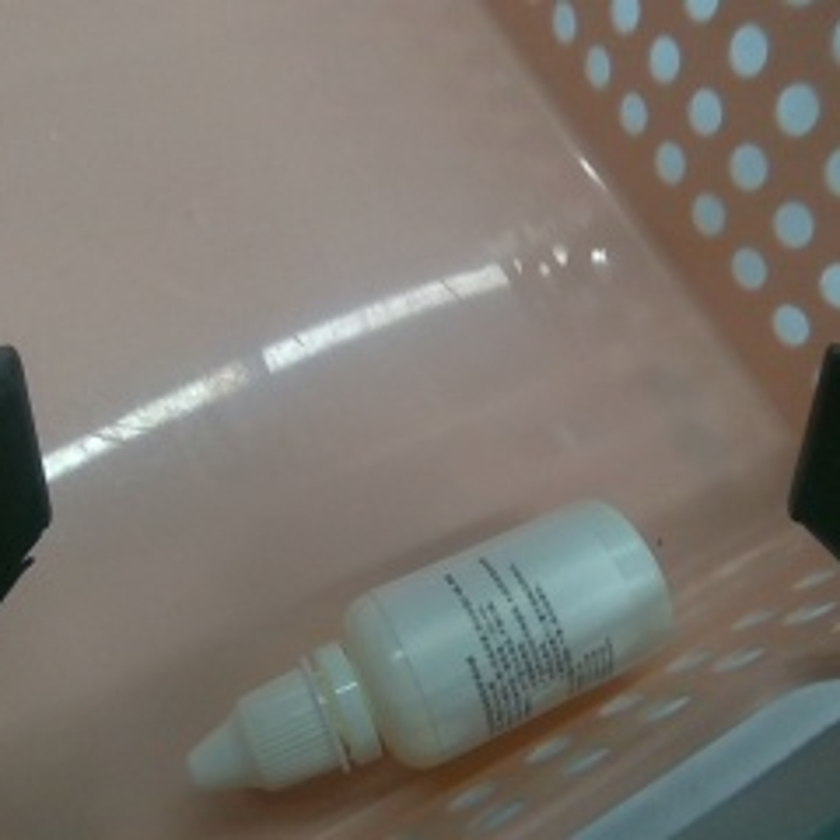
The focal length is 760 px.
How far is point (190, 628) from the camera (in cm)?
15.0
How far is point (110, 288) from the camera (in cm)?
17.2
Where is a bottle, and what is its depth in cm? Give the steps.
Pixel: (498, 631)
Edges: (194, 782), (648, 555)
Size in the image = √((648 − 194)² + (782 − 555)²) = 508 px
Physical size ≈ 8.7 cm
Distance = focal length × physical size / size in the image = 760 × 8.7 / 508 = 13.0 cm
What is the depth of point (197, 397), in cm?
16.5
